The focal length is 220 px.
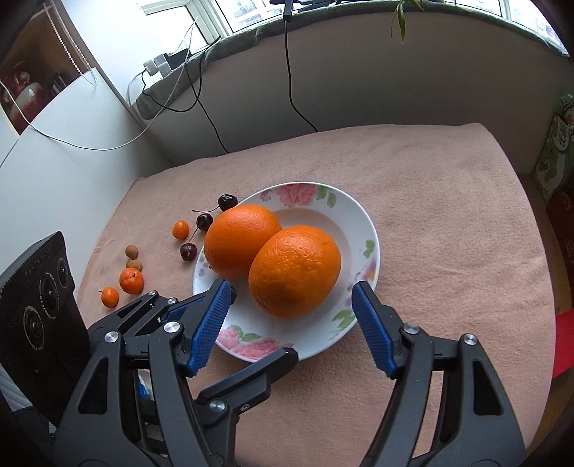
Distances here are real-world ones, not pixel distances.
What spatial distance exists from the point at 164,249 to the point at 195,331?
0.286m

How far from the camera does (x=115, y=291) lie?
0.288 metres

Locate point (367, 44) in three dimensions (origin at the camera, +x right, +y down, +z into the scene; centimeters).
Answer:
(14.1, -32.7, 27.6)

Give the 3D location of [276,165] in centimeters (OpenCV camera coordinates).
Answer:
(-1.9, -9.1, 31.6)

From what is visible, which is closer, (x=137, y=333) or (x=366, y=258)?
(x=137, y=333)

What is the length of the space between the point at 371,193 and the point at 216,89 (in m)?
0.413

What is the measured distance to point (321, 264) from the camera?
13.5 centimetres

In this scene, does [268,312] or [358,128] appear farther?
[358,128]

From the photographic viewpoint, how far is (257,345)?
0.158 meters

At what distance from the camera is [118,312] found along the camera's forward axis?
12.7 cm

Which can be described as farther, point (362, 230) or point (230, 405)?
point (362, 230)

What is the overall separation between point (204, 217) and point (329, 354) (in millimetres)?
227

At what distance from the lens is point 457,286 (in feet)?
0.472

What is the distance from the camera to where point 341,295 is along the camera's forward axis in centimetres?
16.4

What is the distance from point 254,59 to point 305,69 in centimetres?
10.5

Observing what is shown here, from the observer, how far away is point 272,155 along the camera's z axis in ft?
1.096

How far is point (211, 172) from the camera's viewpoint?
1.234ft

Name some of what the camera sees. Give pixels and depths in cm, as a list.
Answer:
- rougher orange [294, 271]: 13.1 cm
- smoother orange [240, 239]: 17.9 cm
- flowered white plate [344, 216]: 19.9 cm
- kumquat [180, 229]: 29.6 cm
